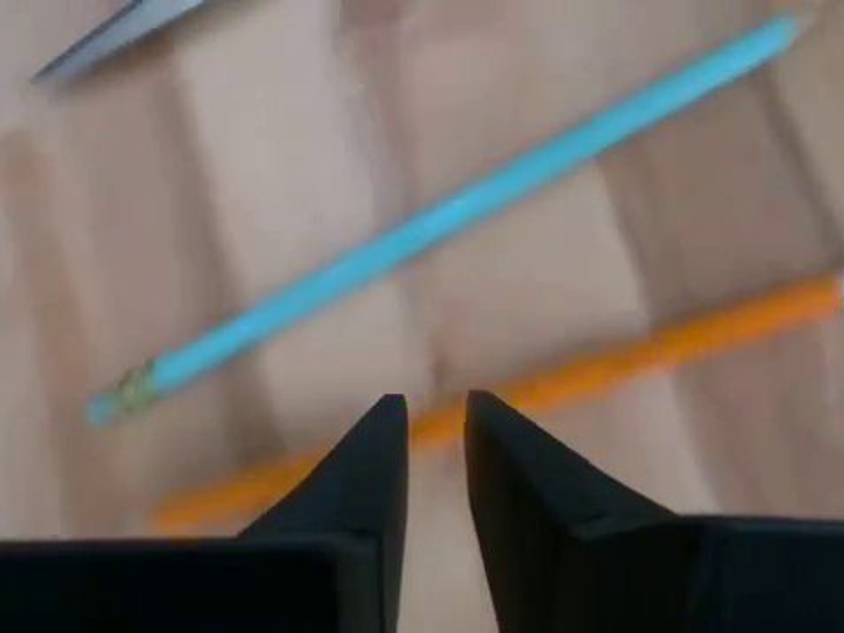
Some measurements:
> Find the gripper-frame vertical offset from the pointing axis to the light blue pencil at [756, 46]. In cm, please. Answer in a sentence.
To line the gripper up with the light blue pencil at [756, 46] in its own frame, it must move 6.8 centimeters up.
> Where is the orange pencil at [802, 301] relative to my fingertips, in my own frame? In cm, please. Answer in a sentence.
To land the fingertips on the orange pencil at [802, 301], translate the gripper 7.7 centimeters right, 1.8 centimeters up and 1.4 centimeters forward.
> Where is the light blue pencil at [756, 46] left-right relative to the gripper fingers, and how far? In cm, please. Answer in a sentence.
Laterally, the light blue pencil at [756, 46] lies away from the gripper tips by 6.8 centimeters right.
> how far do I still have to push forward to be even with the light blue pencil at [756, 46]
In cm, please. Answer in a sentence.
Looking down the gripper's axis, the fingertips are behind the light blue pencil at [756, 46] by 3.4 centimeters.
